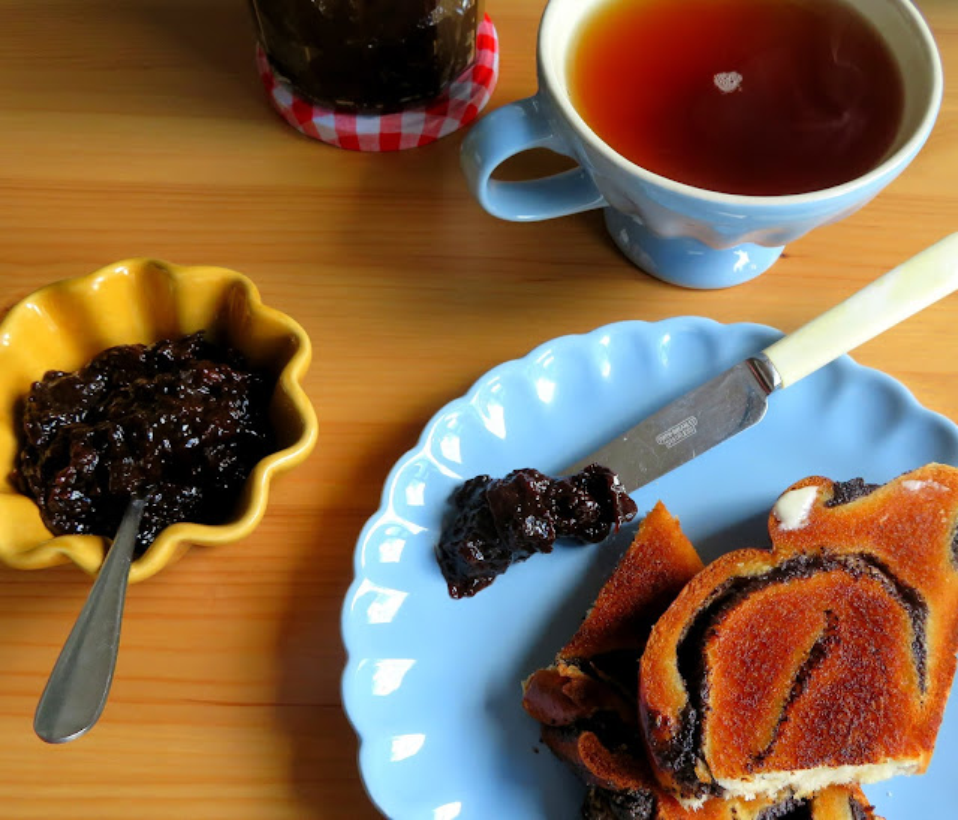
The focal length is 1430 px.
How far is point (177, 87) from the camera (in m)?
0.552
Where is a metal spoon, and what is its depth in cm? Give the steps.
Position in the image: (90, 645)
Edge pixels: (57, 741), (138, 499)
Apparent size = sqrt((138 - 57)**2 + (741 - 499)**2) = 255 px
Real size ~ 7.0 cm
Distance from the camera = focal length * real size / apparent size = 1430 * 7.0 / 255 = 39.3 cm
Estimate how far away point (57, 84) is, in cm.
55.0
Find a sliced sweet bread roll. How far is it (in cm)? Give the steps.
Position in the image: (609, 696)
Edge pixels: (595, 603), (696, 819)
Apparent size = sqrt((696 - 595)**2 + (819 - 603)**2) = 238 px
Real size ~ 6.8 cm
Distance from the camera = focal length * real size / apparent size = 1430 * 6.8 / 238 = 40.9 cm
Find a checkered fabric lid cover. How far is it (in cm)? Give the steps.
Position in the image: (400, 120)
Edge pixels: (286, 120), (490, 93)
Apparent size = sqrt((490 - 286)**2 + (120 - 93)**2) = 206 px
Real size ~ 7.6 cm
Distance from the camera = focal length * real size / apparent size = 1430 * 7.6 / 206 = 52.8 cm
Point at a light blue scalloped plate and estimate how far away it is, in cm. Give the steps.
Position in the image: (541, 600)
Edge pixels: (352, 717), (850, 362)
Apparent size = sqrt((850 - 352)**2 + (717 - 362)**2) = 612 px
Real size ~ 19.0 cm
Distance from the camera = focal length * real size / apparent size = 1430 * 19.0 / 612 = 44.4 cm
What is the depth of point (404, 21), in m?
0.482
